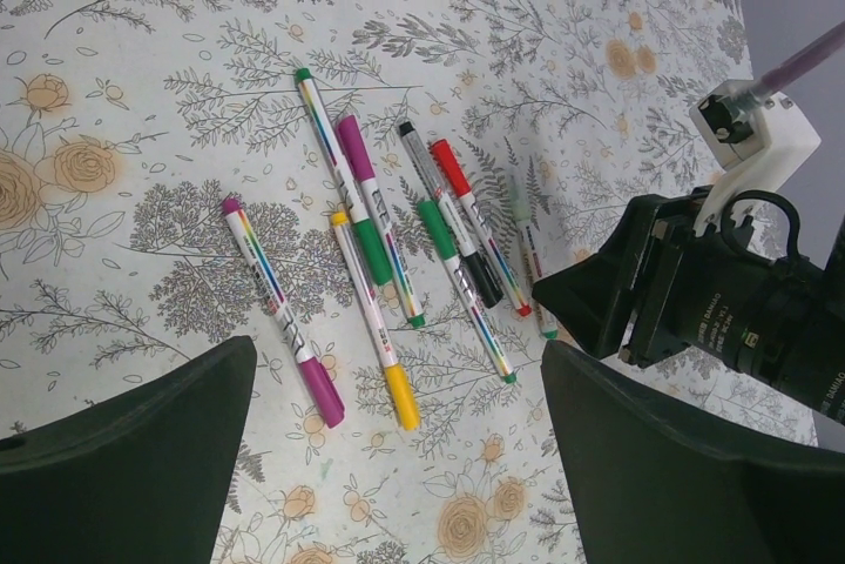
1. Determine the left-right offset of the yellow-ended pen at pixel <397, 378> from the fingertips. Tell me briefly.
Something like 5 mm to the left.
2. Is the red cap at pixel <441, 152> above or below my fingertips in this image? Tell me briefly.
In the image, the red cap at pixel <441, 152> is above the fingertips.
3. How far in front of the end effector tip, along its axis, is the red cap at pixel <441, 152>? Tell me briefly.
Approximately 216 mm.
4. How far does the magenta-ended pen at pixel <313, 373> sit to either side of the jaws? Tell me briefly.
Approximately 52 mm to the left.
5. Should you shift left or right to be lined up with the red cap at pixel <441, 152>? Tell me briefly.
Hmm, right.
